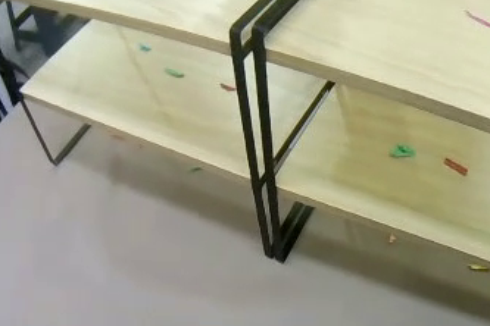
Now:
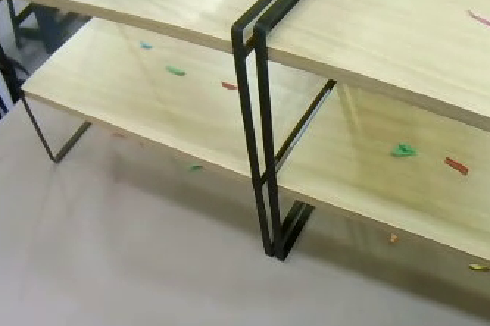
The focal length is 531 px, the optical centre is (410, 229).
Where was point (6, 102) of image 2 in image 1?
[5, 104]
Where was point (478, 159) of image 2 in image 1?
[477, 159]
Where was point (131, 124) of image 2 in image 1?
[130, 126]
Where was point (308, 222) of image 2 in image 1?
[307, 223]
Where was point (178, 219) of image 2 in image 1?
[177, 221]
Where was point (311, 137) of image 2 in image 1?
[309, 138]
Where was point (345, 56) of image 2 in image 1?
[342, 57]
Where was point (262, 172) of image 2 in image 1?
[261, 173]
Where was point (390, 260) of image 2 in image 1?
[389, 261]
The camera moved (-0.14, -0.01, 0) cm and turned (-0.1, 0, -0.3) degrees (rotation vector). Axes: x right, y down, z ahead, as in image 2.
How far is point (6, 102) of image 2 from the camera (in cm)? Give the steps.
Match in image 1: (5, 104)
Lens distortion: too large to triangulate
Depth by eye ≈ 149.4 cm
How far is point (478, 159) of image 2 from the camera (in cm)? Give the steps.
Match in image 1: (477, 159)
Lens distortion: small
Corrected for the turn = (477, 159) rotated by (0.1, 0, 0.3) degrees = (477, 158)
Disparity in x = 477 − 478 = -1 px, too small to triangulate
Depth by eye ≈ 59.7 cm
